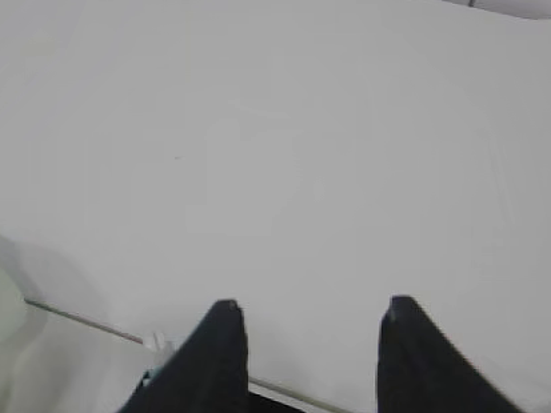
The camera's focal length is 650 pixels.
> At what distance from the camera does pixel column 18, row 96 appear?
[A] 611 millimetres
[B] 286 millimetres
[A] 611 millimetres
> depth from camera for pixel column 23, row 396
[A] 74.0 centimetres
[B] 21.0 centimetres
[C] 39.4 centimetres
[C] 39.4 centimetres
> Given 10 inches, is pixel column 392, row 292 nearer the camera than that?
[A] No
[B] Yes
[A] No
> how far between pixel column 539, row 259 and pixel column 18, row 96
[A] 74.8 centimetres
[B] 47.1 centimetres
[B] 47.1 centimetres
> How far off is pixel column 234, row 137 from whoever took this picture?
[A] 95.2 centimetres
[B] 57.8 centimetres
[B] 57.8 centimetres
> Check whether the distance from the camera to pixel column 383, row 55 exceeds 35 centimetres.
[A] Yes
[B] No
[A] Yes
